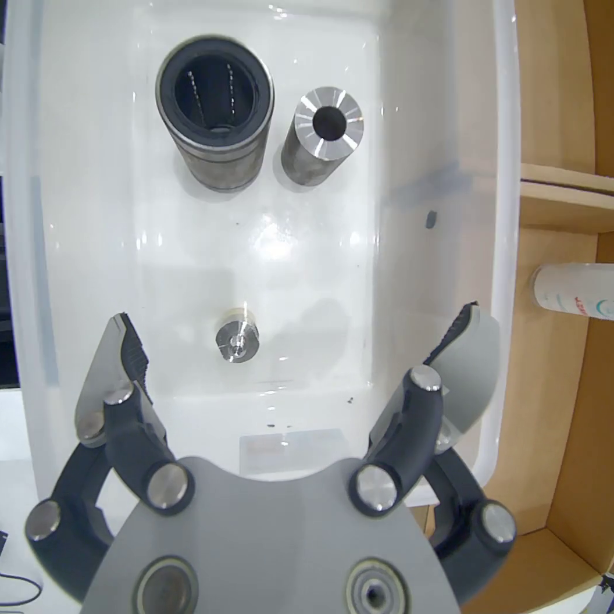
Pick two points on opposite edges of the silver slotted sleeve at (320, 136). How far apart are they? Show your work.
True span ≈ 3.6 cm
Edges: (290, 126), (355, 148)
Apparent span = √((355 - 290)² + (148 - 126)²) = 69 px
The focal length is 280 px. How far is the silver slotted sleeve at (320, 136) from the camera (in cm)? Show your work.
Depth = focal length · true span / apparent span = 280 · 3.6 / 69 = 14.6 cm
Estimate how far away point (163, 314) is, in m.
0.19
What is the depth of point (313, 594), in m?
0.04
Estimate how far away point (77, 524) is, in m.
0.06
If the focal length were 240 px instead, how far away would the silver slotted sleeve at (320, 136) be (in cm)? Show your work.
Depth = focal length · true span / apparent span = 240 · 3.6 / 69 = 12.5 cm
